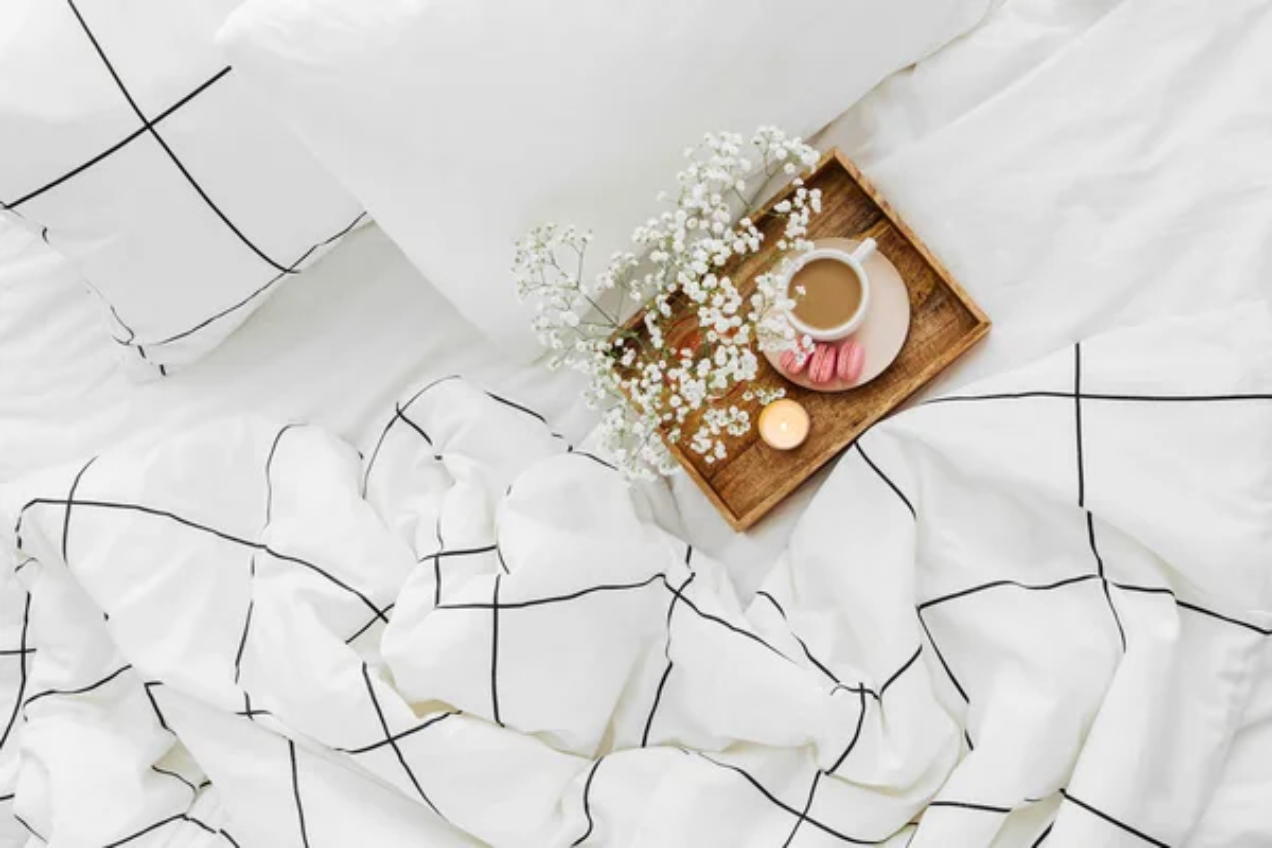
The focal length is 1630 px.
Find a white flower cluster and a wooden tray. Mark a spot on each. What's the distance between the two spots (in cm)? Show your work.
White flower cluster: at (675, 289), depth ≈ 162.0 cm
Wooden tray: at (861, 403), depth ≈ 166.2 cm
Gap in the image plane ≈ 22.2 cm
Depth gap = 166.2 - 162.0 = 4.2 cm
Total distance = √(gap in the image plane² + depth gap²) = √(22.2² + 4.2²) = 22.6 cm
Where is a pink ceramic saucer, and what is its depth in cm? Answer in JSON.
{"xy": [874, 327], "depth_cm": 166.5}
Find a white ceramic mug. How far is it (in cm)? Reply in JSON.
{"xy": [861, 278], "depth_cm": 163.6}
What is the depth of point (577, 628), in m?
1.55
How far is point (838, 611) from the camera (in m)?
1.58
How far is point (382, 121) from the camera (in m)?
1.47
